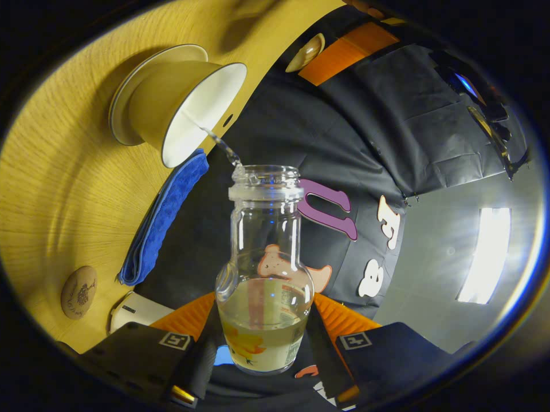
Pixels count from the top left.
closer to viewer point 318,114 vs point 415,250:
Point 318,114
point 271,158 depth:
73.2 cm
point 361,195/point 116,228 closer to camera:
Point 116,228
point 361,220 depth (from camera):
90.2 cm
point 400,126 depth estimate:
73.0 cm
